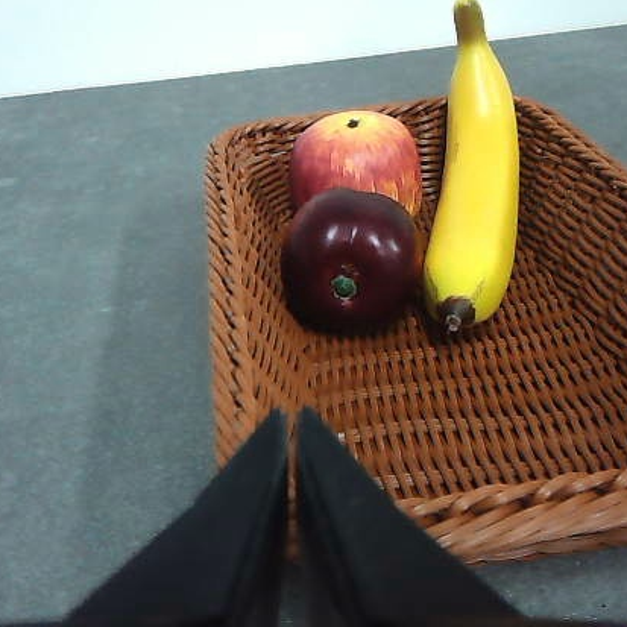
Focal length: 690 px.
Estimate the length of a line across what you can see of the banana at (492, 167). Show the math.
True size ≈ 3.7 cm
Endpoints: (445, 162), (519, 171)
Size in the image = √((519 − 445)² + (171 − 162)²) = 75 px
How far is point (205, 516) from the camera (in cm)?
8.5
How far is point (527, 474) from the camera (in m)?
0.245
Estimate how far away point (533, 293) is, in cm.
33.5
